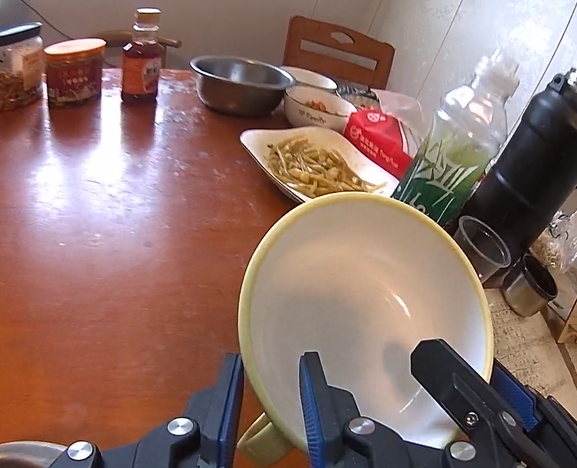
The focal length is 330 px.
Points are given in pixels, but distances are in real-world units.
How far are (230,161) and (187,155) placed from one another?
52 mm

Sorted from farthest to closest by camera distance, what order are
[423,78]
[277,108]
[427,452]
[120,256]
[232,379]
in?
[423,78] → [277,108] → [120,256] → [232,379] → [427,452]

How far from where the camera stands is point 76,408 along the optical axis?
5.93 inches

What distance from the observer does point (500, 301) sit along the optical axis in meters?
0.345

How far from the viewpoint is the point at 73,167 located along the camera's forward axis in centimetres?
30.9

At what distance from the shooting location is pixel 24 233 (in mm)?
229

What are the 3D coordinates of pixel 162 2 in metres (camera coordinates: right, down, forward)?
(-0.459, -0.905, 0.975)

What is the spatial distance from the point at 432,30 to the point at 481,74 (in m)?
0.963

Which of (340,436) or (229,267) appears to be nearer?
(340,436)

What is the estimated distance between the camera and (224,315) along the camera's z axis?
23.4cm

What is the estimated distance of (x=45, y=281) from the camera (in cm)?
20.5

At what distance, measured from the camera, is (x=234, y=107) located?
473 mm

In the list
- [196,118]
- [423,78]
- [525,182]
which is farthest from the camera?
[423,78]

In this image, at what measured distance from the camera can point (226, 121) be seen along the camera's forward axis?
0.470 meters

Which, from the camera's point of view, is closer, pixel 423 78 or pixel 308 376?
pixel 308 376

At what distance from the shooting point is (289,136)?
1.383ft

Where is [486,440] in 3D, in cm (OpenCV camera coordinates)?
(6.4, 6.2, 7.6)

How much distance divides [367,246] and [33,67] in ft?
1.883

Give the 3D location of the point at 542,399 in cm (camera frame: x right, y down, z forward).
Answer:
(13.0, 7.7, 11.4)

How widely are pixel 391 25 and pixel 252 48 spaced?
1.868ft

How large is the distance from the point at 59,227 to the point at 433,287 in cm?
29.4

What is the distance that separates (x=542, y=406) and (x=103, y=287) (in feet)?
0.951

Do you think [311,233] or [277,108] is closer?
[311,233]
